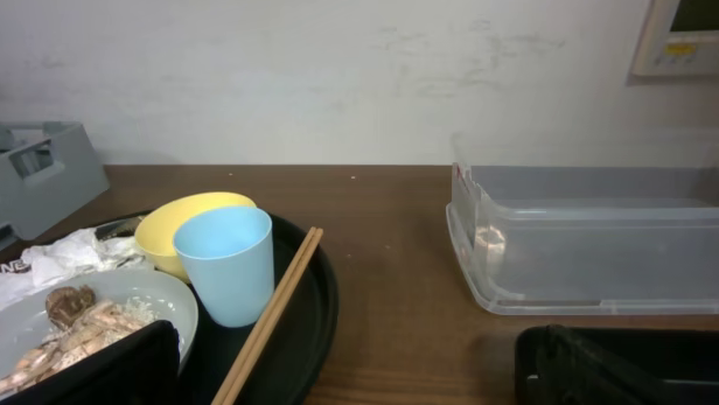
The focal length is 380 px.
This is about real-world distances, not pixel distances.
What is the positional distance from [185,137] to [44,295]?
1.179 ft

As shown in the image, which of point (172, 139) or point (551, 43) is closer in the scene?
point (551, 43)

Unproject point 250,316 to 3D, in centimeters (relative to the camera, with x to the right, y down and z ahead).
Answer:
(-9.1, 9.5, 31.4)

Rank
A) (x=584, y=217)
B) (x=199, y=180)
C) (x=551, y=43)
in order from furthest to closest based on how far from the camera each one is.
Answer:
(x=199, y=180), (x=551, y=43), (x=584, y=217)

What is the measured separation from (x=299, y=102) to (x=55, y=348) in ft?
1.405

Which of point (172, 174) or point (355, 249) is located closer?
point (355, 249)

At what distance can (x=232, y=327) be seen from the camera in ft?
1.056

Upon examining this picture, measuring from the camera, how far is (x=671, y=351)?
0.257m

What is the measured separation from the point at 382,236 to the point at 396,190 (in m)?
0.118

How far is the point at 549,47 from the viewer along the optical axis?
0.520 meters

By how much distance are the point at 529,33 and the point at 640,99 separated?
0.637 feet

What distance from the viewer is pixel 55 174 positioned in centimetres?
49.0

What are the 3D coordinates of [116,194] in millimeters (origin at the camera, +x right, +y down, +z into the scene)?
(-367, -12, 565)

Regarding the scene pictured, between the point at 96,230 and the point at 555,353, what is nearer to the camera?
the point at 555,353

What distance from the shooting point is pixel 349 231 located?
45.6cm

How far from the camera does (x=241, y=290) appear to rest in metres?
0.293

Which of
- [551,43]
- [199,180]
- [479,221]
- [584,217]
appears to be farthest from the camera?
[199,180]

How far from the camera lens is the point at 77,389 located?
6.2cm

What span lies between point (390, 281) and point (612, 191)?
1.069 feet

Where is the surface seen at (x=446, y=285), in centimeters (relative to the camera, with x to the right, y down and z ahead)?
(8.4, 8.0, 36.8)

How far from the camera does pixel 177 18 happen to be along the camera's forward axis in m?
0.543

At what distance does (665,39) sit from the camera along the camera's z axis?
1.611 feet

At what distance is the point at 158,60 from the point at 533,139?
0.590m
